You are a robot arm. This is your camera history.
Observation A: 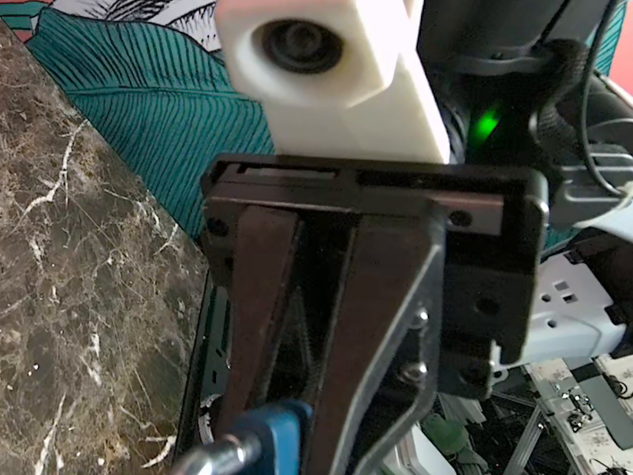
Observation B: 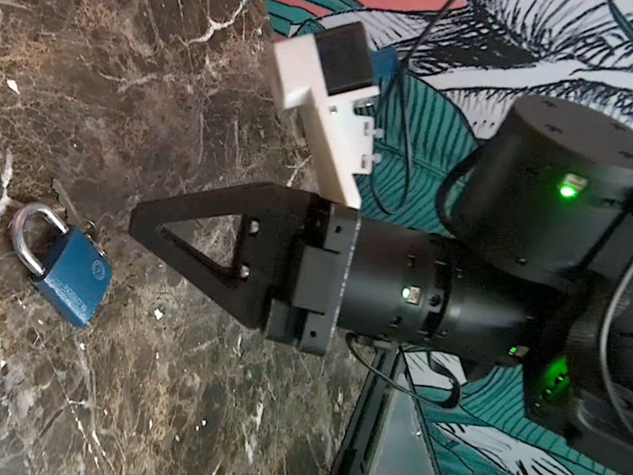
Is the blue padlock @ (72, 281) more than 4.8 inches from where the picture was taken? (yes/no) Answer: yes
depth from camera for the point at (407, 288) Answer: 11.0 inches, roughly.
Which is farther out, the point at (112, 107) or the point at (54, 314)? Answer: The point at (112, 107) is the farther one.
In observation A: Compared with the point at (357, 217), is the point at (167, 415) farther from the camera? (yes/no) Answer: yes
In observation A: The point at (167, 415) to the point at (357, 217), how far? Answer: Estimated: 15.0 inches.
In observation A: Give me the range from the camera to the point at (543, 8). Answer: Its depth is about 8.0 inches.
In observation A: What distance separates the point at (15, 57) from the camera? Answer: It's 20.0 inches away.
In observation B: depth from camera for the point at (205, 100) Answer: Maybe 16.4 inches.
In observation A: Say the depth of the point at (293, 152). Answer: It's roughly 7.1 inches from the lens.
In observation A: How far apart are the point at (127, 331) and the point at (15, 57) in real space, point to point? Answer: Around 12.1 inches, point to point.
